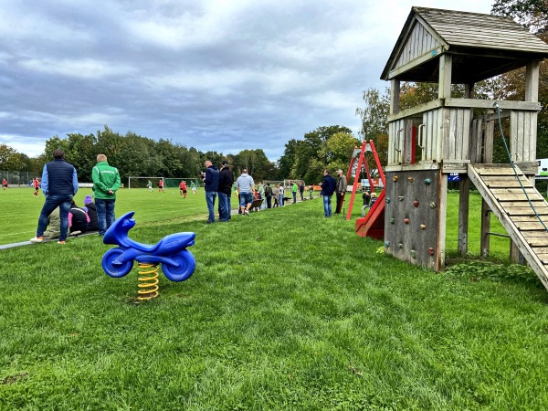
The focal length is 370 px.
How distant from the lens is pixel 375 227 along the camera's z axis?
9.30 meters

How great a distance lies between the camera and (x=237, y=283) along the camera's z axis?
517 cm

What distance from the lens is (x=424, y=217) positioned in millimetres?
6242

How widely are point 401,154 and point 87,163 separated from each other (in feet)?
277

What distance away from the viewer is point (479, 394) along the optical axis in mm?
2562

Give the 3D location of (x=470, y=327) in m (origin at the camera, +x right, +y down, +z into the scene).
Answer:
(1.94, 1.20, 3.68)

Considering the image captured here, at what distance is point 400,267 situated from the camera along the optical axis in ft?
20.4

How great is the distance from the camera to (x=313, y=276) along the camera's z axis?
565 cm

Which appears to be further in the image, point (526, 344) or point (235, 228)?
point (235, 228)

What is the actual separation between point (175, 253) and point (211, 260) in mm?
1923

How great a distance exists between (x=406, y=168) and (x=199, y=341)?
5.01 metres

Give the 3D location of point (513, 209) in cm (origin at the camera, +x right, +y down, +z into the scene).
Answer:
(338, 6, 527)

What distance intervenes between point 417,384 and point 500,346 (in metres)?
1.12

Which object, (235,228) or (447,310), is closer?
(447,310)

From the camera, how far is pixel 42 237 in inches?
341

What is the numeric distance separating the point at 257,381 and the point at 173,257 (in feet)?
7.81

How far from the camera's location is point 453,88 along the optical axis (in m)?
28.0

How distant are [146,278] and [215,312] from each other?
1.05 metres

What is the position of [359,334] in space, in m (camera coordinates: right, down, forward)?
(0.79, 1.20, 3.47)

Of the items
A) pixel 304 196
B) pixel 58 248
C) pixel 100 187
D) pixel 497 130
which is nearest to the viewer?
pixel 58 248

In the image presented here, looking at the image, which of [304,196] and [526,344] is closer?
[526,344]

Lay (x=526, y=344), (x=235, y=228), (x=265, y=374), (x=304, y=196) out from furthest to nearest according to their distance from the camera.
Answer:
1. (x=304, y=196)
2. (x=235, y=228)
3. (x=526, y=344)
4. (x=265, y=374)

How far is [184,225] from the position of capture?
1162cm
